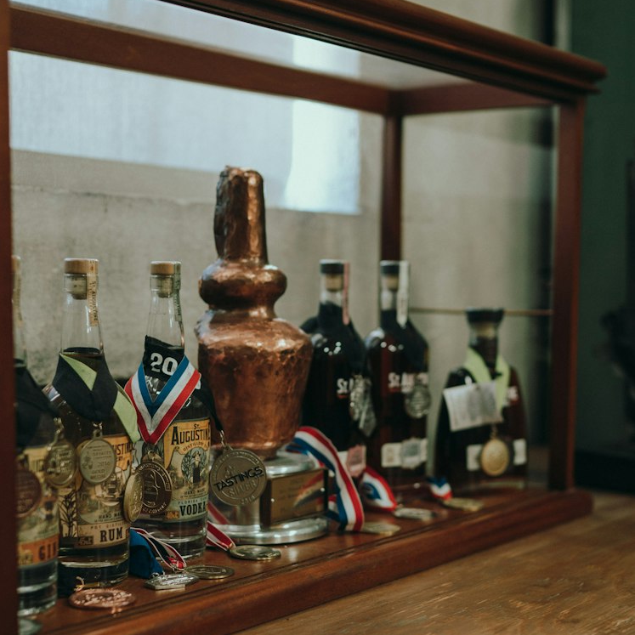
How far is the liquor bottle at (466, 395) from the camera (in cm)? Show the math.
Opposite edges: (472, 308), (471, 491)
Real span ≈ 23.2 cm
Span in the image = √((472 - 471)² + (491 - 308)²) = 183 px
Focal length ≈ 1100 px
Distance = focal length × real span / span in the image = 1100 × 23.2 / 183 = 139.5 cm
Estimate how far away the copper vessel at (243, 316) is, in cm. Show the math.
Opposite edges: (217, 183), (292, 438)
Real span ≈ 26.7 cm
Span in the image = √((292 - 217)² + (438 - 183)²) = 266 px
Distance = focal length × real span / span in the image = 1100 × 26.7 / 266 = 110.4 cm
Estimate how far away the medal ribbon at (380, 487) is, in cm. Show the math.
Opposite edges: (365, 467), (392, 512)
Real span ≈ 6.1 cm
Span in the image = √((392 - 365)² + (512 - 467)²) = 52 px
Distance = focal length × real span / span in the image = 1100 × 6.1 / 52 = 129.0 cm
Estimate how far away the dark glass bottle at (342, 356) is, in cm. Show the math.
Opposite edges: (346, 263), (349, 473)
Real span ≈ 23.9 cm
Span in the image = √((349 - 346)² + (473 - 263)²) = 210 px
Distance = focal length × real span / span in the image = 1100 × 23.9 / 210 = 125.2 cm
